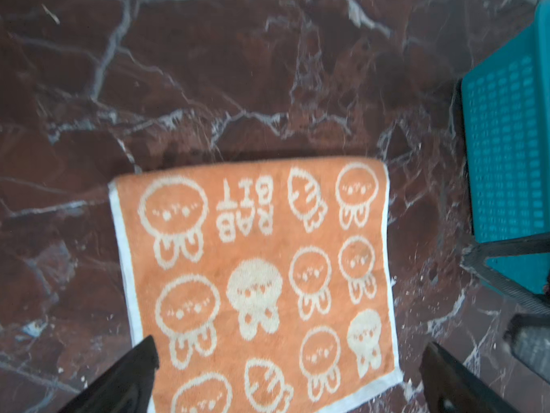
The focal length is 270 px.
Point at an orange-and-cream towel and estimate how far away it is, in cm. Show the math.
Pixel: (254, 250)
Endpoints: (128, 313), (391, 294)
Span in pixels = √((391 - 128)² + (313 - 294)²) = 264 px
Real span ≈ 26.5 cm
Depth = focal length × real span / span in pixels = 270 × 26.5 / 264 = 27.1 cm
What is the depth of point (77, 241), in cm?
19.7
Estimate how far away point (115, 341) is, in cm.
20.7
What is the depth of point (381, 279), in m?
0.31
